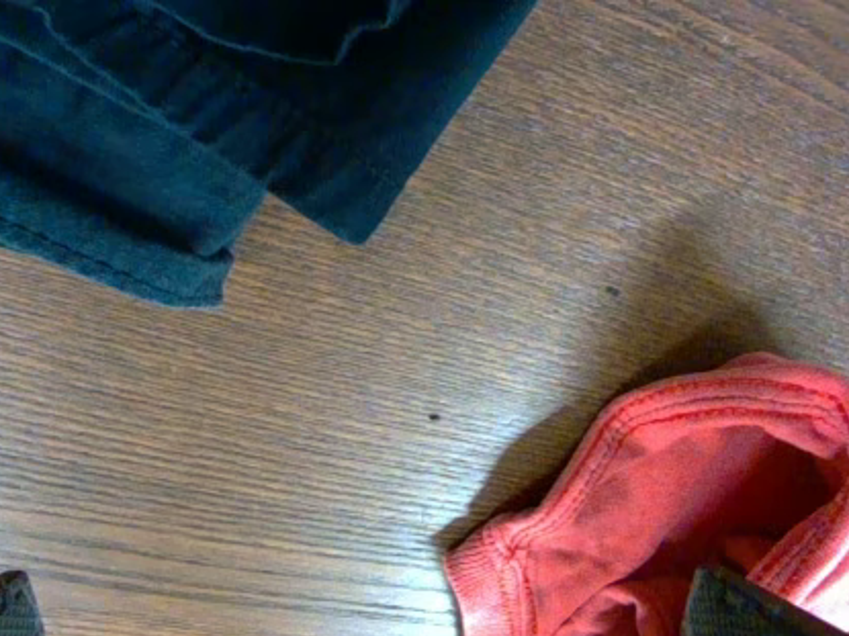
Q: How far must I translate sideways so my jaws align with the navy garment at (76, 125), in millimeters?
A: Left 43mm.
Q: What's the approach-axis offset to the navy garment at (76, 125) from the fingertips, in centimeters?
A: Approximately 3.5cm.
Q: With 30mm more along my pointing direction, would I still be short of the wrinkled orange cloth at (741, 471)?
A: Yep.
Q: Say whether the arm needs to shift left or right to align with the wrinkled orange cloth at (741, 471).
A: Right.
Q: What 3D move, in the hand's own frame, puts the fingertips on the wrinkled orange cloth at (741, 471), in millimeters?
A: Right 100mm, down 30mm and forward 76mm.
